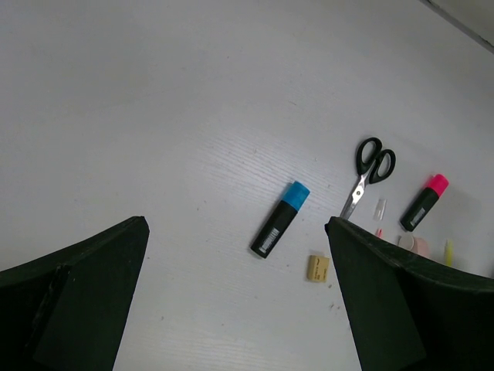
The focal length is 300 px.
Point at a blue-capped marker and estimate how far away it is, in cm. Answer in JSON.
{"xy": [292, 201], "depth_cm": 38.2}
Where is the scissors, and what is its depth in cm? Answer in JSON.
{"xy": [367, 169], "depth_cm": 43.4}
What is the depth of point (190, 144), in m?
0.361
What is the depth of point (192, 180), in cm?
35.9
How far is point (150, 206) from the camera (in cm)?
34.2
